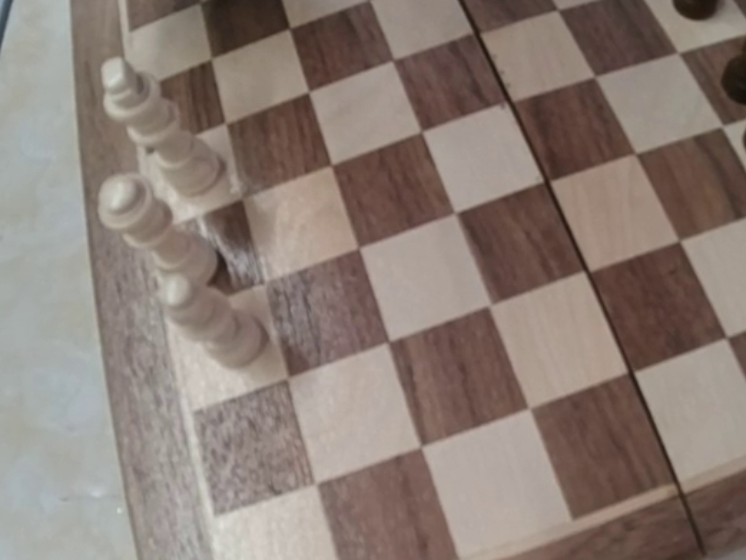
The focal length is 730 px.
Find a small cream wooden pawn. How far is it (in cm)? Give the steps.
Location: (232, 335)
Opposite edges: (195, 339), (225, 298)
Span in the image = sqrt((225 - 195)^2 + (339 - 298)^2) = 51 px
Physical span ≈ 1.3 cm
Depth = focal length * physical span / span in the image = 730 * 1.3 / 51 = 18.6 cm
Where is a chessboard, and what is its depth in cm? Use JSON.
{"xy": [563, 368], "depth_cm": 19.1}
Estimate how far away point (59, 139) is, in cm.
27.7
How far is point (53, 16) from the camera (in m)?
0.305
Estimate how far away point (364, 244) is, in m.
0.212
